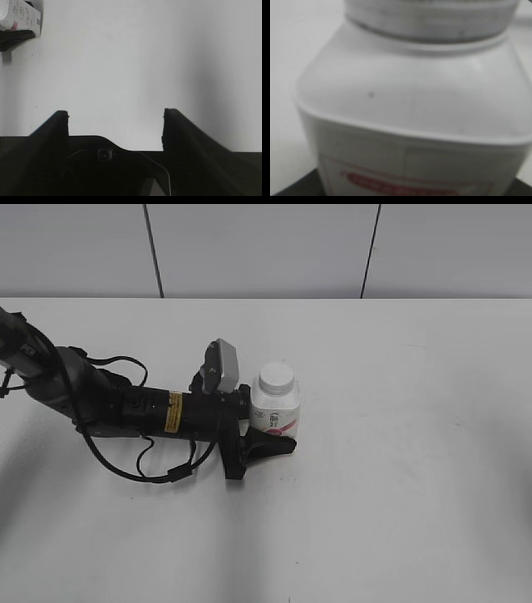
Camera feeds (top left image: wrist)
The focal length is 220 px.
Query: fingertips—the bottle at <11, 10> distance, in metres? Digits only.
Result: 0.327
